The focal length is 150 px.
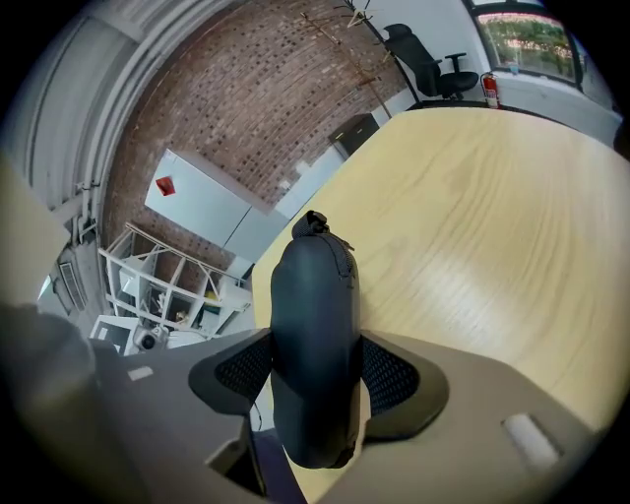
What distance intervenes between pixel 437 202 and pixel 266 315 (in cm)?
30.8

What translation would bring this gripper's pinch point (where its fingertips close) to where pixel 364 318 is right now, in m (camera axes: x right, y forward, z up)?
(0.057, 0.032, -0.011)

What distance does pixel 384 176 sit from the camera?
0.214 m

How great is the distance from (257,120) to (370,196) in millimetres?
1776

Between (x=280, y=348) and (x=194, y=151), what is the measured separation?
201.3cm

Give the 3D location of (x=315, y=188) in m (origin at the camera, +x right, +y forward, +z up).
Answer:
(0.010, 1.852, 0.862)

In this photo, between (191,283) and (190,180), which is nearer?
(190,180)

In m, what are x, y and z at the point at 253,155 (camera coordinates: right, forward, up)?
(-0.678, 1.402, 1.101)

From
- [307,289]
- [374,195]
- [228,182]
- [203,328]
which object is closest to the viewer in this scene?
[307,289]

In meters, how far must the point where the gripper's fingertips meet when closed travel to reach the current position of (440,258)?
0.134

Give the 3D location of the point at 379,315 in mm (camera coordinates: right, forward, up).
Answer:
(62, 130, -59)

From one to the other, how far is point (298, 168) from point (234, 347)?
192.5 centimetres

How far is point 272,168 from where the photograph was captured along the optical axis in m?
1.559

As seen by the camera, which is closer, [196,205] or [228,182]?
[196,205]

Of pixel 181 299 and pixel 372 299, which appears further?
pixel 181 299

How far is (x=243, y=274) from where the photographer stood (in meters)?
2.282

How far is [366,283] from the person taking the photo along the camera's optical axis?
0.155 metres

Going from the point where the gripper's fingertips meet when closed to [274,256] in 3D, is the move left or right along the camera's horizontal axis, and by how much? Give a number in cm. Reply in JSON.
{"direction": "left", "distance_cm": 8.6}

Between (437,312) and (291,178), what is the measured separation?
6.290ft

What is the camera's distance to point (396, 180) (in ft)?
0.636

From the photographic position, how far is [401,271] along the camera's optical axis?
13.6 cm

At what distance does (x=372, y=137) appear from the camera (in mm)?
300

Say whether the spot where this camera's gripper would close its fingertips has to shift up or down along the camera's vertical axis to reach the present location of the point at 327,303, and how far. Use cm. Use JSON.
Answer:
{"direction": "up", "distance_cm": 2.5}

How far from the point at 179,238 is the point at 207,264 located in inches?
21.16

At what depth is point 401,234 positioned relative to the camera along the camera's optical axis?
0.504 ft

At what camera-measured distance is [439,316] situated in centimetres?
9.5

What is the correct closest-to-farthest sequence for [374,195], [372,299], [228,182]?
[372,299] < [374,195] < [228,182]
